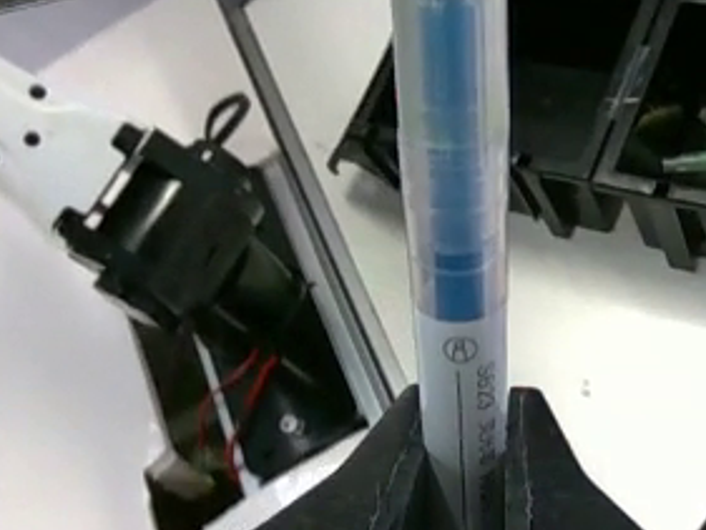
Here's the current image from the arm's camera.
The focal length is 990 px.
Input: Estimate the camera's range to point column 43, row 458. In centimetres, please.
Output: That's 61.6cm.
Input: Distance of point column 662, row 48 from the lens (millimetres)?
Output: Its depth is about 463mm.
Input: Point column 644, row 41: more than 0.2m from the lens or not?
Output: yes
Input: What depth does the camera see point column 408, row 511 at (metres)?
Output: Point column 408, row 511 sits about 0.103m away.
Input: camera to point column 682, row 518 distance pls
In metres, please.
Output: Roughly 0.434m.
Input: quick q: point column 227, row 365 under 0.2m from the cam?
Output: no
